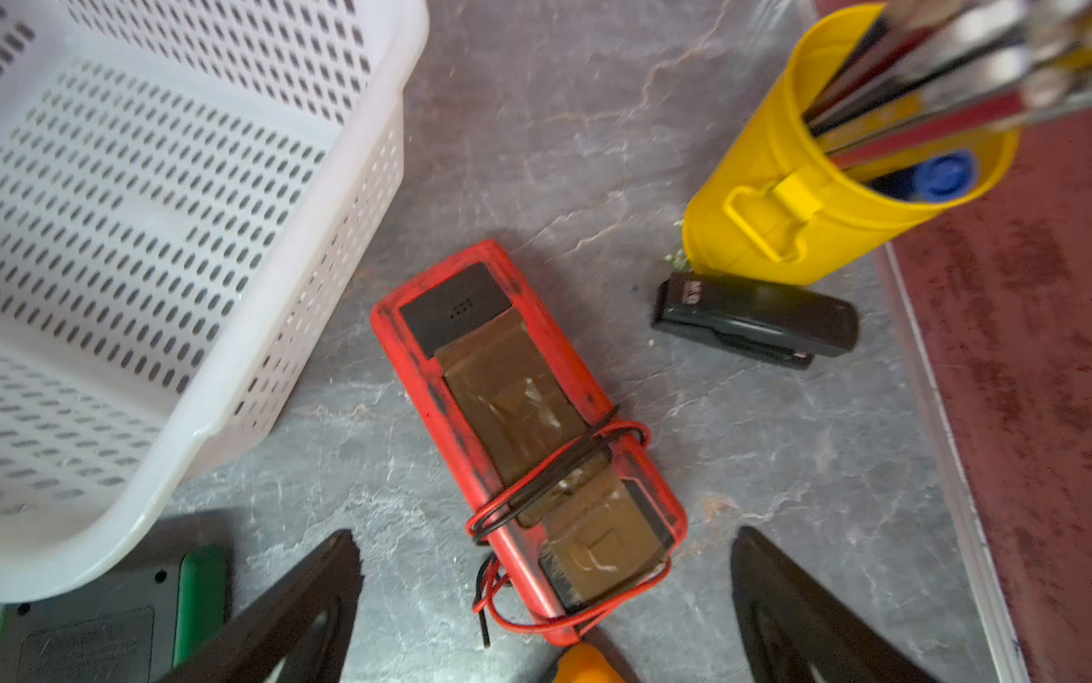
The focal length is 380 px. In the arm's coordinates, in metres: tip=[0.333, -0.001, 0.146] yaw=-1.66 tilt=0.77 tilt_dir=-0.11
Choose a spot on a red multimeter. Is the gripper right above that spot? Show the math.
Red multimeter: at (578, 518)
Spot straight below the gripper: (537, 510)
Offset right in the image ≈ 0.020 m
Offset up in the image ≈ -0.003 m
Image right, in the arm's axes = (cos(yaw), sin(yaw)) = (cos(-1.66), sin(-1.66)) = (-0.089, -0.996)
Image up, in the arm's axes = (-sin(yaw), cos(yaw)) = (0.996, -0.089)
Move = offset right · image right + offset up · image up = 0.020 · (-0.089, -0.996) + (-0.003) · (0.996, -0.089) = (-0.005, -0.020) m
Target = tip + move = (0.333, -0.001) + (-0.005, -0.020) = (0.328, -0.021) m
Distance to move = √((-0.005)² + (-0.020)²) = 0.021 m
Lined up (within 0.02 m)? 0.021 ≥ 0.02, so no
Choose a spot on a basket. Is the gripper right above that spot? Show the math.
Basket: at (202, 124)
Spot straight below the gripper: (537, 510)
Offset right in the image ≈ -0.238 m
Offset up in the image ≈ 0.231 m
Image right, in the arm's axes = (cos(yaw), sin(yaw)) = (cos(-1.66), sin(-1.66)) = (-0.089, -0.996)
Image up, in the arm's axes = (-sin(yaw), cos(yaw)) = (0.996, -0.089)
Move = offset right · image right + offset up · image up = -0.238 · (-0.089, -0.996) + 0.231 · (0.996, -0.089) = (0.251, 0.216) m
Target = tip + move = (0.333, -0.001) + (0.251, 0.216) = (0.584, 0.215) m
Distance to move = √(0.251² + 0.216²) = 0.331 m
Lined up (within 0.02 m)? 0.331 ≥ 0.02, so no
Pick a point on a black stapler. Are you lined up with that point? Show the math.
Black stapler: at (775, 323)
Spot straight below the gripper: (537, 510)
Offset right in the image ≈ 0.130 m
Offset up in the image ≈ 0.089 m
Image right, in the arm's axes = (cos(yaw), sin(yaw)) = (cos(-1.66), sin(-1.66)) = (-0.089, -0.996)
Image up, in the arm's axes = (-sin(yaw), cos(yaw)) = (0.996, -0.089)
Move = offset right · image right + offset up · image up = 0.130 · (-0.089, -0.996) + 0.089 · (0.996, -0.089) = (0.077, -0.137) m
Target = tip + move = (0.333, -0.001) + (0.077, -0.137) = (0.410, -0.138) m
Distance to move = √(0.077² + (-0.137)²) = 0.157 m
Lined up (within 0.02 m)? 0.157 ≥ 0.02, so no
